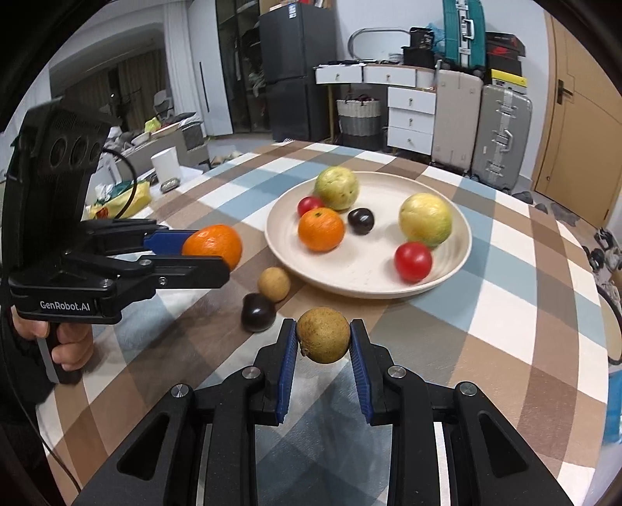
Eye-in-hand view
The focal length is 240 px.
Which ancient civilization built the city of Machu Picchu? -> Machu Picchu was built by the Inca civilization.
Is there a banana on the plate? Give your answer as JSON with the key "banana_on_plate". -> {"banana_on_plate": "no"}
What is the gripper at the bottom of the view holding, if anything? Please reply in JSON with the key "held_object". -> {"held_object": "small round brown fruit"}
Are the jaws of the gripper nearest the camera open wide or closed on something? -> Closed on something
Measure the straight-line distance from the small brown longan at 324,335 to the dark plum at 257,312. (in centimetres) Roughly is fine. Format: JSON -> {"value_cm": 7}
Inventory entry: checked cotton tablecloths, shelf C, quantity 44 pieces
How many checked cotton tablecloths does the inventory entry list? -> 44 pieces
